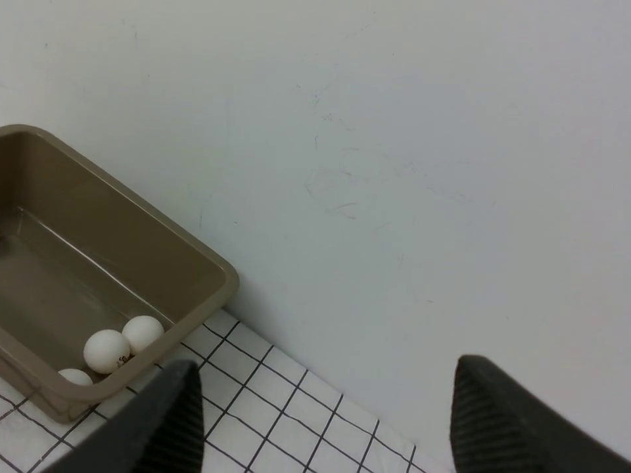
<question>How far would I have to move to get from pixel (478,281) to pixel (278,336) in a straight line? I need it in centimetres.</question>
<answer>The actual distance between pixel (478,281) and pixel (278,336) is close to 24.3 centimetres.</answer>
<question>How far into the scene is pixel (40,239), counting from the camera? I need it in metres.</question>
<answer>From where the picture was taken, pixel (40,239) is about 0.658 metres away.</answer>
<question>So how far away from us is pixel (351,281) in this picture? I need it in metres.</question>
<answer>Relative to the camera, pixel (351,281) sits at a depth of 0.609 metres.</answer>
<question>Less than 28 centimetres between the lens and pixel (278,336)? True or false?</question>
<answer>false</answer>
